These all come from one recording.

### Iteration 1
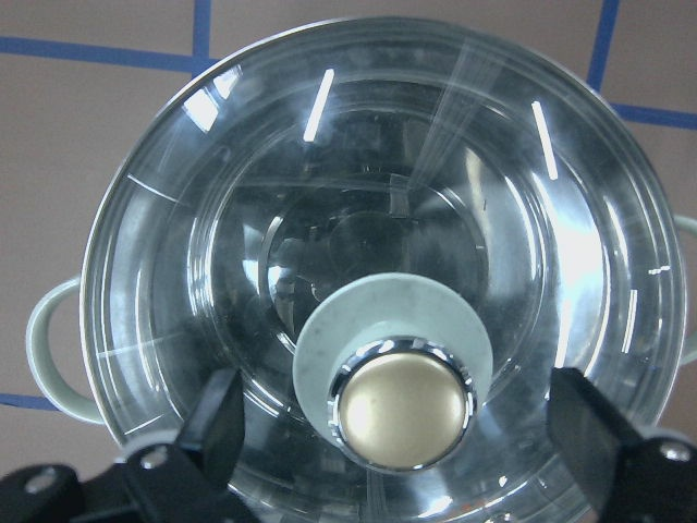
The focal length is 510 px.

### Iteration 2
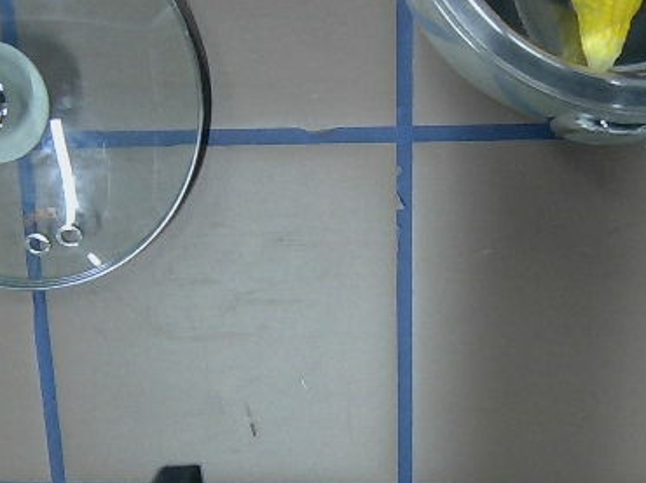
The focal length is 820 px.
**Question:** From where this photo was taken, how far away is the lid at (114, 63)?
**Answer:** 516 millimetres

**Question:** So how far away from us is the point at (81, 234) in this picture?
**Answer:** 536 millimetres

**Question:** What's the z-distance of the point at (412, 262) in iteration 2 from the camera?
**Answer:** 512 millimetres

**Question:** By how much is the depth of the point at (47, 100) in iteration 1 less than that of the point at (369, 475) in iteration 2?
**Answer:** 228 millimetres

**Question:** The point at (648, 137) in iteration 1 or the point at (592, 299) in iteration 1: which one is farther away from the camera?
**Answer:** The point at (648, 137) in iteration 1

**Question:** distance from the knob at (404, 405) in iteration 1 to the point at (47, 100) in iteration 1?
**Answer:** 298 millimetres

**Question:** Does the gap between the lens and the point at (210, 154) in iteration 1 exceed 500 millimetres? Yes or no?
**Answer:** No

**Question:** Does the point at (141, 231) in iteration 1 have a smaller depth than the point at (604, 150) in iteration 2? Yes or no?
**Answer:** Yes

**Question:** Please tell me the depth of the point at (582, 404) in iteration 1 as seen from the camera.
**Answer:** 121 millimetres

